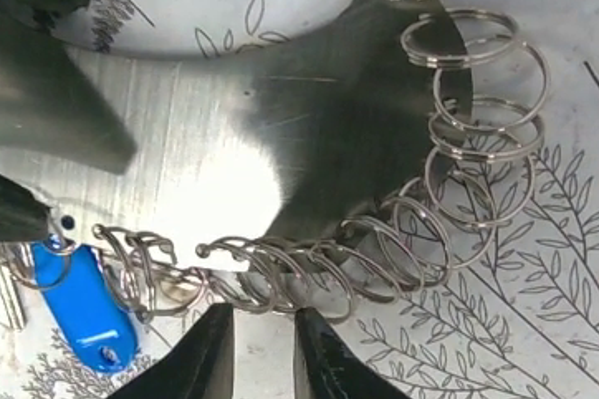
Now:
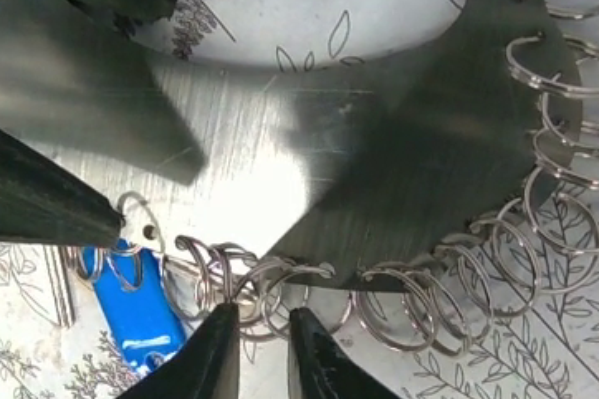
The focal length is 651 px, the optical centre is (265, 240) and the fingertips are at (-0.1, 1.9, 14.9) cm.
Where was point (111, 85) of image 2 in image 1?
[34, 81]
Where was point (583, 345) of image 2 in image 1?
[518, 297]
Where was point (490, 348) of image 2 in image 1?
[431, 309]
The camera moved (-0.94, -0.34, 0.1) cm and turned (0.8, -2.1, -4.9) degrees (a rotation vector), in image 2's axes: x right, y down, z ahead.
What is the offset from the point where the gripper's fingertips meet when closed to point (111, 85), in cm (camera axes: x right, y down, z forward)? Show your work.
Match in image 1: (34, 81)
Lens distortion: small
Without the rotation = (34, 81) rotated by (-0.8, 2.1, 4.9) degrees = (75, 75)
Disparity in x = 75 - 111 = -36 px
Pixels from centre = 75 - 265 = -190 px
Depth = (focal length * move right - pixels from centre * move ahead) / disparity = (651 * (-0.94) - (-190) * 0.1) / (-36) = (-611.94 - (-19)) / (-36) = -592.94 / (-36) = 16.5 cm
Right of the camera = (x - centre x) * depth / focal length = (111 - 265) * 16.5 / 651 = -3.9 cm
Down from the camera = (y - centre y) * depth / focal length = (85 - 240) * 16.5 / 651 = -3.9 cm
From the fingertips = (right, down, depth) - fingertips = (-3.9, -3.9, 16.5) - (-0.1, 1.9, 14.9) = (-3.8, -5.8, 1.6) cm
If I closed now, would that point be between the fingertips? no
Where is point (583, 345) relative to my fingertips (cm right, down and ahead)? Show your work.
Match in image 1: (518, 297)
Lens distortion: small
Without the rotation = (518, 297) rotated by (-0.8, 2.1, 4.9) degrees = (540, 330)
Disparity in x = 540 - 583 = -43 px
Pixels from centre = 540 - 265 = 275 px
Depth = (focal length * move right - pixels from centre * move ahead) / disparity = (651 * (-0.94) - 275 * 0.1) / (-43) = (-611.94 - 27.5) / (-43) = -639.44 / (-43) = 14.9 cm
Right of the camera = (x - centre x) * depth / focal length = (583 - 265) * 14.9 / 651 = 7.3 cm
Down from the camera = (y - centre y) * depth / focal length = (345 - 240) * 14.9 / 651 = 2.4 cm
From the fingertips = (right, down, depth) - fingertips = (7.3, 2.4, 14.9) - (-0.1, 1.9, 14.9) = (7.4, 0.5, 0.0) cm
If I closed now, would that point be between the fingertips? no
